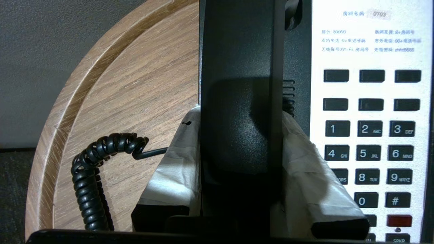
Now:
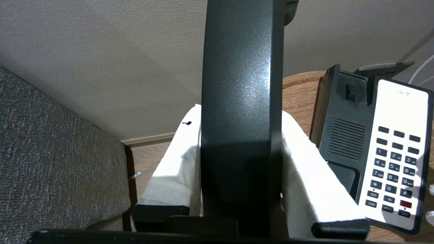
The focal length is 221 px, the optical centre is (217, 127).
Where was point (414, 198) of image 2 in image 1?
[416, 203]
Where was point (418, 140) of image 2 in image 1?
[415, 78]
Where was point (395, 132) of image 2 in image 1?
[364, 73]
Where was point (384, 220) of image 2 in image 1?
out of view
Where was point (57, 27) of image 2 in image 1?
out of view
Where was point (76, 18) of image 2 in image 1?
out of view
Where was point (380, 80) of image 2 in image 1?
out of view
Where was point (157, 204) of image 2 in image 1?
on the gripper
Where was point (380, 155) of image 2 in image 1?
[336, 135]
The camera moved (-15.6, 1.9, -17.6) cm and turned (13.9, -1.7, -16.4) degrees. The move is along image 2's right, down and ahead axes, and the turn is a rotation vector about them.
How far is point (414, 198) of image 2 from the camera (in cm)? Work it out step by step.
In image 1: (416, 203)
Lens distortion: small
Corrected for the turn = (416, 203) rotated by (-13.9, 1.7, 16.4) degrees = (419, 342)
Disparity in y = 342 − 198 = 144 px
Pixels from centre = 342 − 127 = 215 px
Depth = (focal length × move down − pixels from centre × move ahead) / disparity = (221 × 1.9 − 215 × (-17.6)) / 144 = (419.9 − (-3784)) / 144 = 4203.9 / 144 = 29.2 cm
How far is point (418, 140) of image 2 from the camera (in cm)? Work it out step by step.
In image 1: (415, 78)
Lens distortion: small
Corrected for the turn = (415, 78) rotated by (-13.9, 1.7, 16.4) degrees = (427, 192)
Disparity in y = 192 − 140 = 52 px
Pixels from centre = 192 − 127 = 65 px
Depth = (focal length × move down − pixels from centre × move ahead) / disparity = (221 × 1.9 − 65 × (-17.6)) / 52 = (419.9 − (-1144)) / 52 = 1563.9 / 52 = 30.1 cm
